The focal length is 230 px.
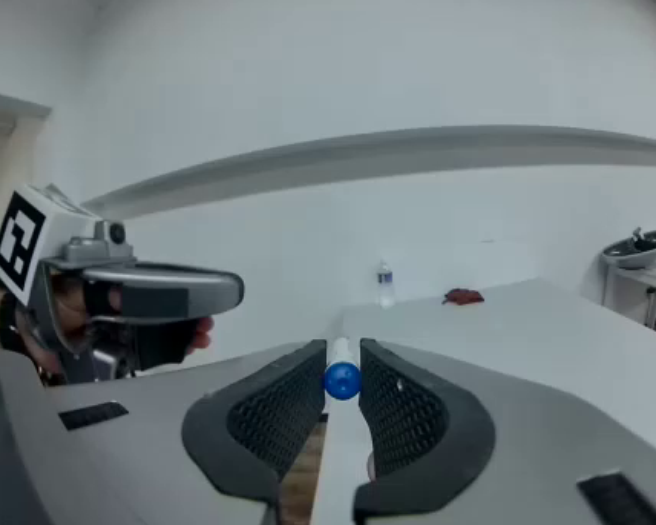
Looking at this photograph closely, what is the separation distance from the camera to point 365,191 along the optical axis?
91.0 cm

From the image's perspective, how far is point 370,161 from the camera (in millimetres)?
874

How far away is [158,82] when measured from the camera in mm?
729

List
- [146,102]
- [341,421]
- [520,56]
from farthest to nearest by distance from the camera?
1. [146,102]
2. [520,56]
3. [341,421]

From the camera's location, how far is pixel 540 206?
0.817 metres

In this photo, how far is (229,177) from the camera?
3.144 feet

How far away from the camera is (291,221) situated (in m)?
0.982

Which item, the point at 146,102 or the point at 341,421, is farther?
the point at 146,102

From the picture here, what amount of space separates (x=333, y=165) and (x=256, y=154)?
1.027 feet

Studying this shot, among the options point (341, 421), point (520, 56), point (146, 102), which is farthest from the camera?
point (146, 102)

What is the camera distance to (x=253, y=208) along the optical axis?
98.5 centimetres

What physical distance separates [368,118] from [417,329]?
761 mm

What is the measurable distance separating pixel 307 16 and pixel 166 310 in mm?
1098

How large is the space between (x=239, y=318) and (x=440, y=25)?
5.267 feet

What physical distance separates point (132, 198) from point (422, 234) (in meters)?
1.527

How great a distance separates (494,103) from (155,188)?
1.609 m

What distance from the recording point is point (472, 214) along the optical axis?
2.883ft

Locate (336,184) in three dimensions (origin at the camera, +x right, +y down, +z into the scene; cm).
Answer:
(3.4, -31.9, 91.7)

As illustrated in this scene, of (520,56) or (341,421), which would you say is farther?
(520,56)

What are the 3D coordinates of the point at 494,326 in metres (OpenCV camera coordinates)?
(0.560, 0.232, 0.686)

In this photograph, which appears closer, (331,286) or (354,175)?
(354,175)

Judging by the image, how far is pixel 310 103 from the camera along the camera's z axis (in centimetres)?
71.3

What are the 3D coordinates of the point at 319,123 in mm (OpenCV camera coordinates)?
(-32, -490, 730)
